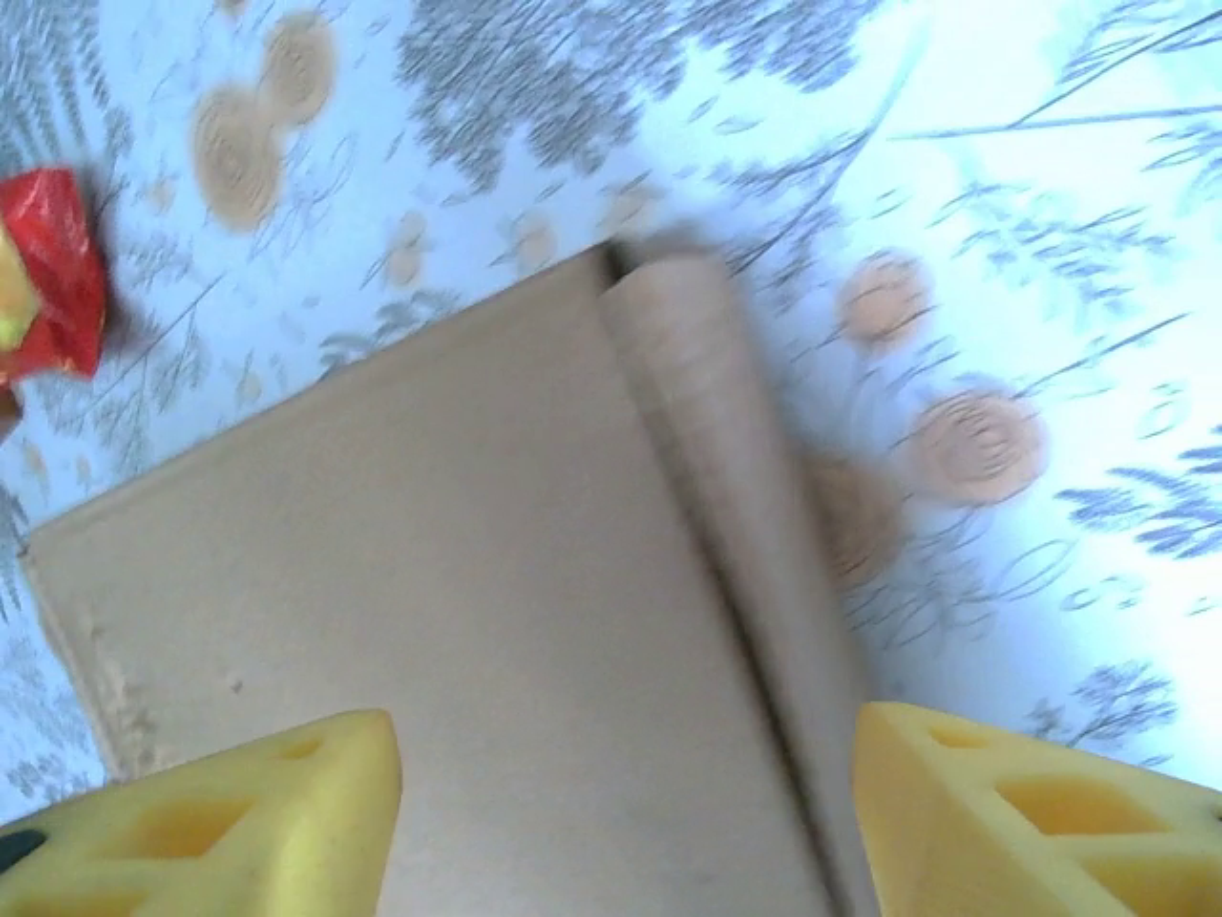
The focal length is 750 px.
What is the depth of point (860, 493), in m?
0.180
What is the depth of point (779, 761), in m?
0.147
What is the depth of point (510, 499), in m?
0.162
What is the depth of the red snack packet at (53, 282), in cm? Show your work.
Real span ~ 7.3 cm
Edge pixels: (53, 169), (53, 369)
Apparent span = 369 - 169 = 200 px
Depth = focal length * real span / apparent span = 750 * 7.3 / 200 = 27.4 cm
